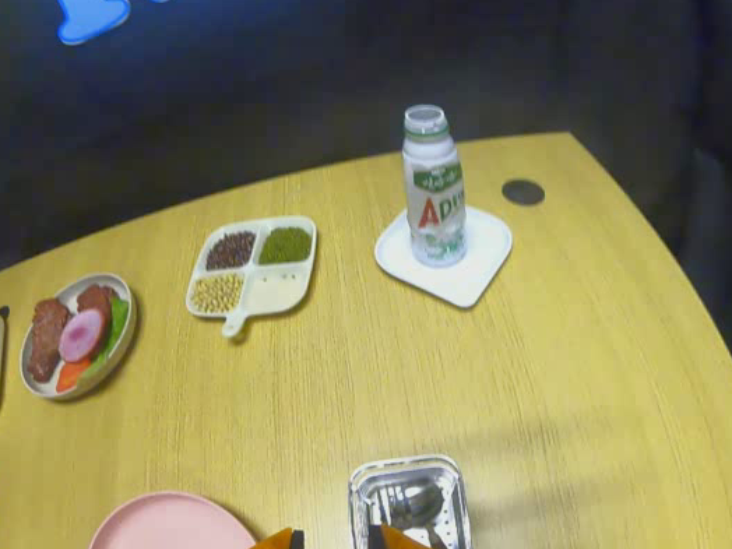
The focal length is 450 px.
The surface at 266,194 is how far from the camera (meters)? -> 0.642 m.
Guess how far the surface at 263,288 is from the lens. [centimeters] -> 49.8 cm.
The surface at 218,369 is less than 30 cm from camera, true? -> No.
